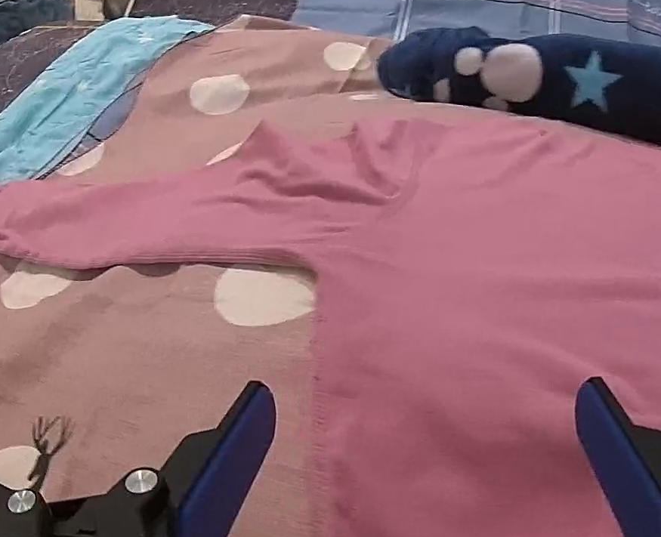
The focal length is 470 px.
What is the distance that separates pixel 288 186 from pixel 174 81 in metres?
0.33

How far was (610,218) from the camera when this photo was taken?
25.5 centimetres

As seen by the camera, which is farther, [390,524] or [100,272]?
[100,272]

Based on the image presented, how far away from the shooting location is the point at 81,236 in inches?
12.47

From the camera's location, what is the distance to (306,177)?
29.8 centimetres

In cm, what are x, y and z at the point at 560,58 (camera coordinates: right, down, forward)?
(20.5, -19.8, 36.2)

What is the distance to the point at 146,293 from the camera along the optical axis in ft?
0.83

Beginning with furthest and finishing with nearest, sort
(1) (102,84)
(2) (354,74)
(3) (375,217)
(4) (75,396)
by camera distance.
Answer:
(2) (354,74) → (1) (102,84) → (3) (375,217) → (4) (75,396)

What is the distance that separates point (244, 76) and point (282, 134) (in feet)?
0.87

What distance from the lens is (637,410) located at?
149mm

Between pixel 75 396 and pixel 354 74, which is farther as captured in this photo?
pixel 354 74

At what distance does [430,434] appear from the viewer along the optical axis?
0.16 metres

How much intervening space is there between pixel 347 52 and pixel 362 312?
20.66 inches

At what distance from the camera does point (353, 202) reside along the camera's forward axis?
0.28 metres

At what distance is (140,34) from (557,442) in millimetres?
705

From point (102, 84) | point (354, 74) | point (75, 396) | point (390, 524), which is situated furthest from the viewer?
point (354, 74)

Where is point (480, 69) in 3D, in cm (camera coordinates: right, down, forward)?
(14.0, -19.6, 40.8)

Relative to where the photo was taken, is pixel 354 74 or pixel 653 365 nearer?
pixel 653 365

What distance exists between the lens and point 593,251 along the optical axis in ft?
0.76

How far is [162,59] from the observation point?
0.55 m

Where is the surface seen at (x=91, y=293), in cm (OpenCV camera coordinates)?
(-15.1, 1.5, 26.3)

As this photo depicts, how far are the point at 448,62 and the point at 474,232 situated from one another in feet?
0.85
